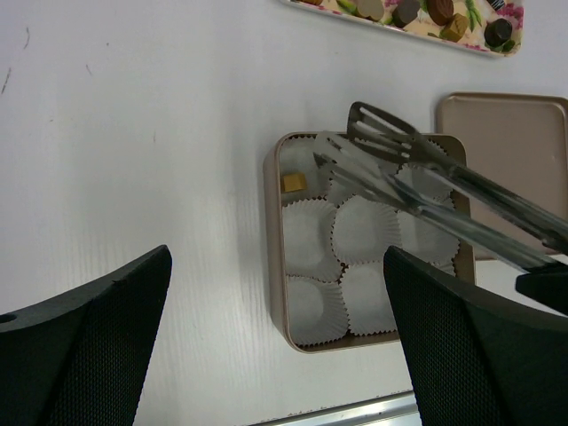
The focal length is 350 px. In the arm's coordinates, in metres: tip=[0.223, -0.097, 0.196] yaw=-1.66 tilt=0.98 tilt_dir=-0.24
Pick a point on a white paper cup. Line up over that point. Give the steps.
White paper cup: at (316, 306)
Spot straight below the gripper: (235, 251)
Gap right in the image ≈ 0.076 m
Gap up in the image ≈ -0.052 m
Image right, in the arm's axes = (cos(yaw), sin(yaw)) = (cos(-1.66), sin(-1.66)) = (-0.089, -0.996)
Image up, in the arm's axes = (-sin(yaw), cos(yaw)) = (0.996, -0.089)
Move = gap right × image right + gap up × image up = 0.076 × (-0.089, -0.996) + (-0.052) × (0.996, -0.089) = (-0.059, -0.071) m
New position = tip + move = (0.223, -0.097) + (-0.059, -0.071) = (0.164, -0.168) m
Distance to move = √((-0.059)² + (-0.071)²) = 0.092 m
Lined up to begin with (within 0.02 m)? 0.092 ≥ 0.02, so no
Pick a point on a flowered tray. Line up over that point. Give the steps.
Flowered tray: at (480, 13)
Spot straight below the gripper: (235, 251)
Gap right in the image ≈ 0.272 m
Gap up in the image ≈ 0.270 m
Image right, in the arm's axes = (cos(yaw), sin(yaw)) = (cos(-1.66), sin(-1.66)) = (-0.089, -0.996)
Image up, in the arm's axes = (-sin(yaw), cos(yaw)) = (0.996, -0.089)
Move = gap right × image right + gap up × image up = 0.272 × (-0.089, -0.996) + 0.270 × (0.996, -0.089) = (0.245, -0.295) m
New position = tip + move = (0.223, -0.097) + (0.245, -0.295) = (0.468, -0.392) m
Distance to move = √(0.245² + (-0.295)²) = 0.383 m
Lined up to begin with (within 0.02 m)? 0.383 ≥ 0.02, so no
